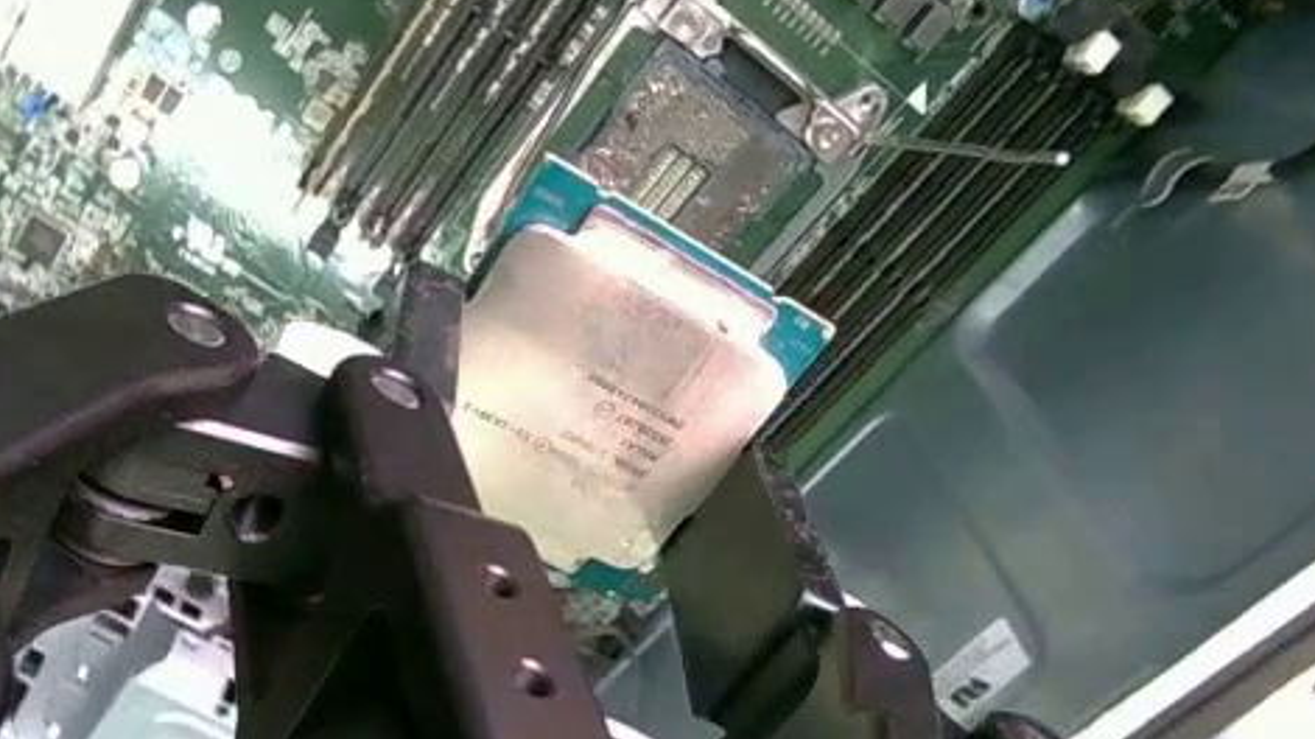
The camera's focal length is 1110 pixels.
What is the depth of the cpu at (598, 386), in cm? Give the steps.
True size ≈ 4.3 cm
Opposite edges: (463, 302), (727, 466)
Apparent size = √((727 - 463)² + (466 - 302)²) = 311 px
Depth = focal length × true size / apparent size = 1110 × 4.3 / 311 = 15.3 cm
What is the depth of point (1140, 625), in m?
0.213
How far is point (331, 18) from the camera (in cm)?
27.7
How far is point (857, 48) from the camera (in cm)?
27.9
